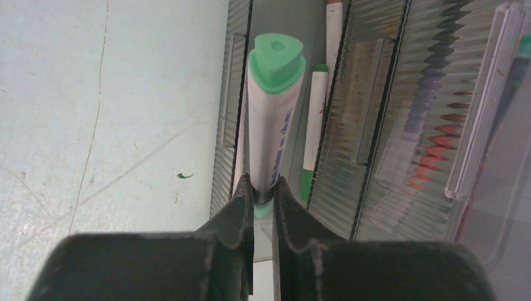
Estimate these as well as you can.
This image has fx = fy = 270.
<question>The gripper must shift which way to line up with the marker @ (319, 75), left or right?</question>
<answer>right</answer>
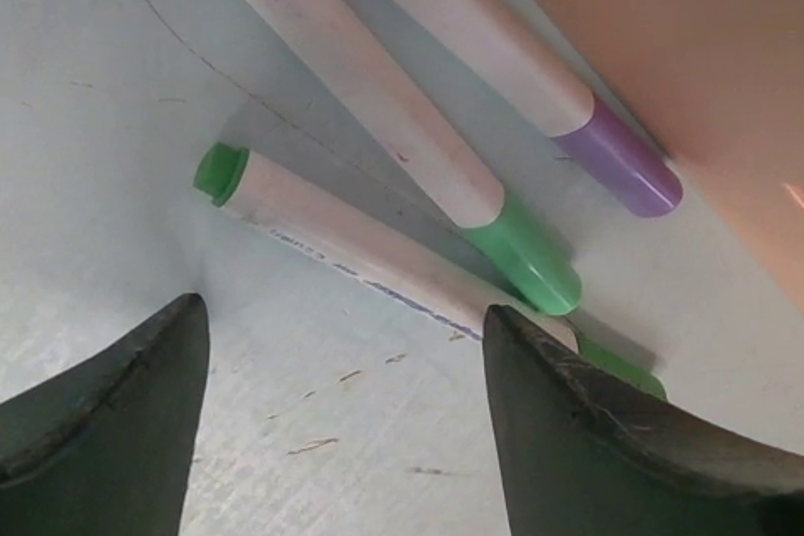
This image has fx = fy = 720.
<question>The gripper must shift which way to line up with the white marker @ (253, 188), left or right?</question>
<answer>left</answer>
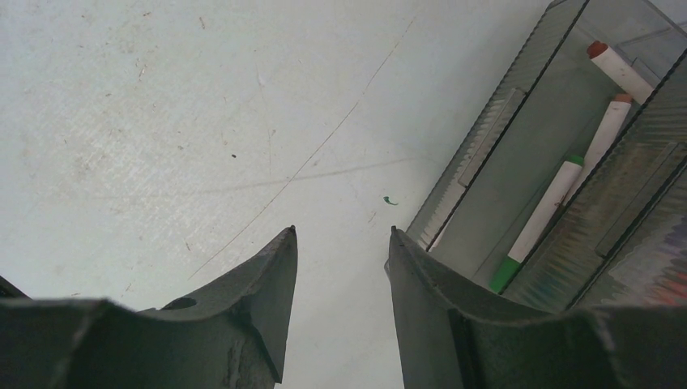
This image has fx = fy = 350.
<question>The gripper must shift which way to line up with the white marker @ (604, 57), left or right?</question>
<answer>right</answer>
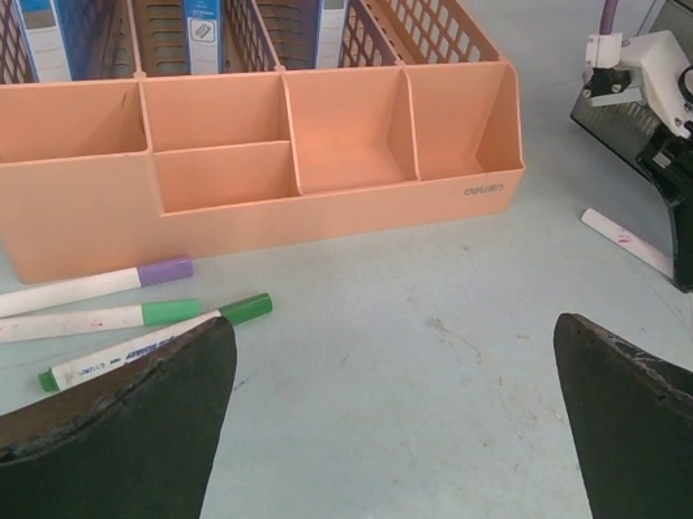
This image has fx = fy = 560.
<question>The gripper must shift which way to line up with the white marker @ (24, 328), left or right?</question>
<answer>left</answer>
